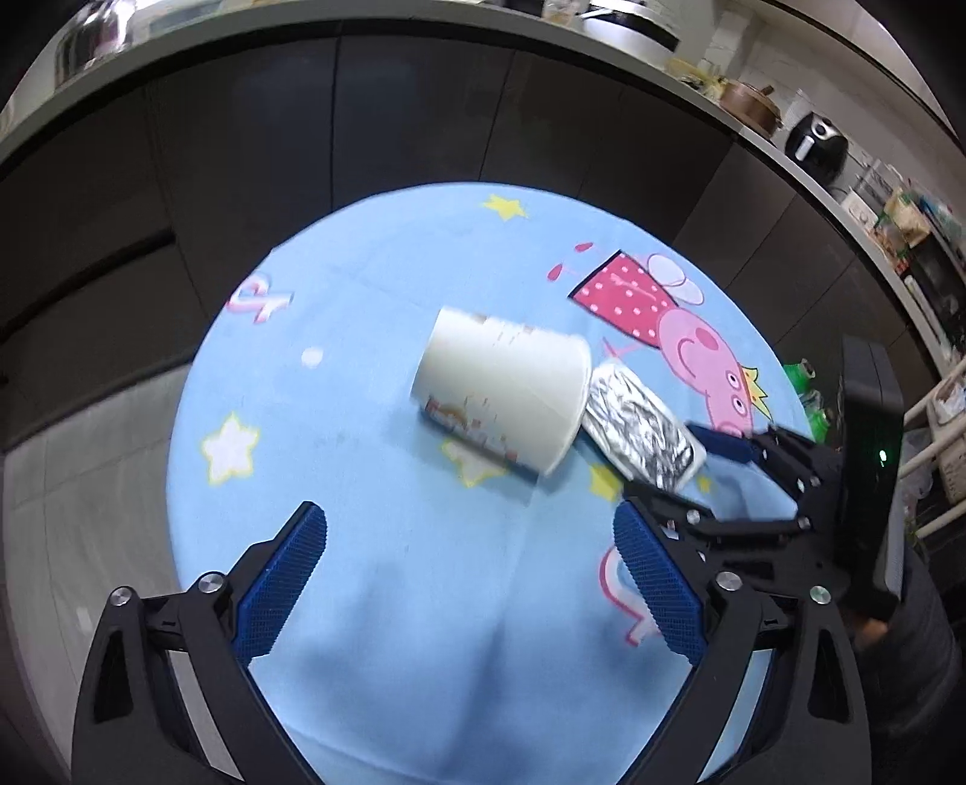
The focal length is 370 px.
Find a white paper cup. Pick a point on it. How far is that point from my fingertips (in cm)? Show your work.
Where the fingertips would meet: pixel (473, 502), depth ≈ 13.1 cm
White paper cup: pixel (505, 385), depth ≈ 17.1 cm
Ahead = object depth - fingertip depth = 17.1 - 13.1 = 4.0 cm
Right of the fingertips ≈ 1.4 cm
Down from the fingertips ≈ -4.4 cm
Straight-line distance = sqrt(ahead^2 + right^2 + down^2) = sqrt(4.0^2 + 1.4^2 + (-4.4)^2) = 6.1 cm
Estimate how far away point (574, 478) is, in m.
0.203
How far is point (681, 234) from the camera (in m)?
1.282
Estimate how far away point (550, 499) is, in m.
0.194
